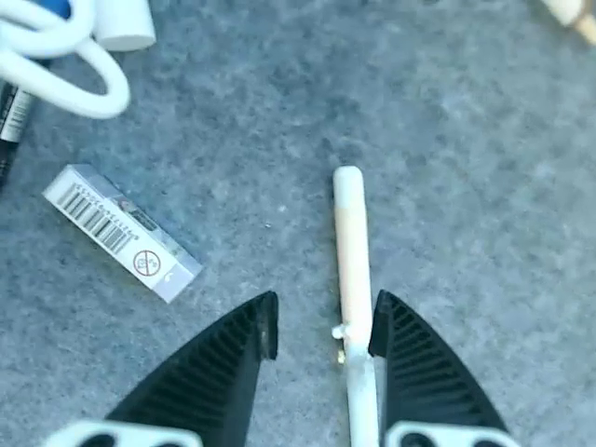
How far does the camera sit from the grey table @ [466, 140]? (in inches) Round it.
7 inches
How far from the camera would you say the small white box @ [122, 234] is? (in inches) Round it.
6 inches
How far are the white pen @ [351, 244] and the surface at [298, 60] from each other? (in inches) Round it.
3 inches
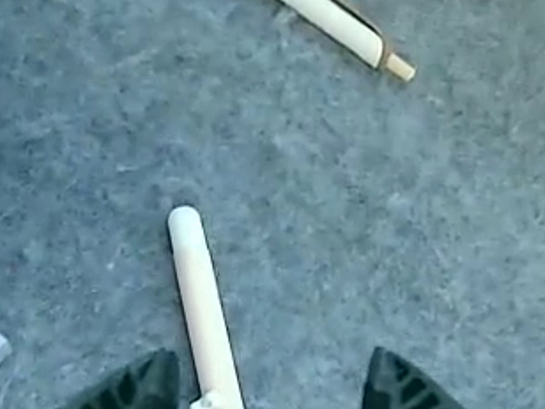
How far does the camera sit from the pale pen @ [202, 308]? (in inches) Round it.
10 inches
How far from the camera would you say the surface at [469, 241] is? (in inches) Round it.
11 inches
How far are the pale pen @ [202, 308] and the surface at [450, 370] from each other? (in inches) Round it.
3 inches
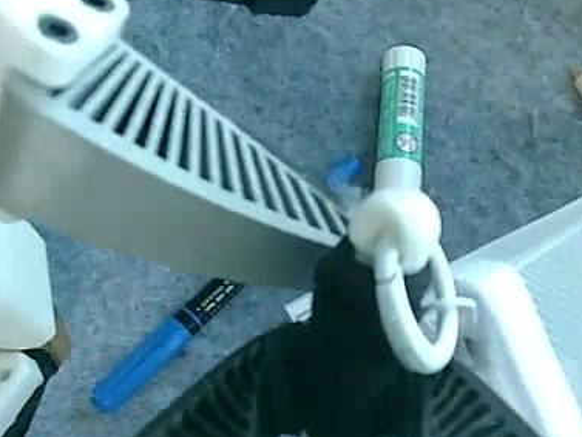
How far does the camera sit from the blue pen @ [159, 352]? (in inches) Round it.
10 inches
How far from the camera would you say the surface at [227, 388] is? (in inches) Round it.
4 inches
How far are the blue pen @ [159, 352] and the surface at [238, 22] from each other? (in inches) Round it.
6 inches
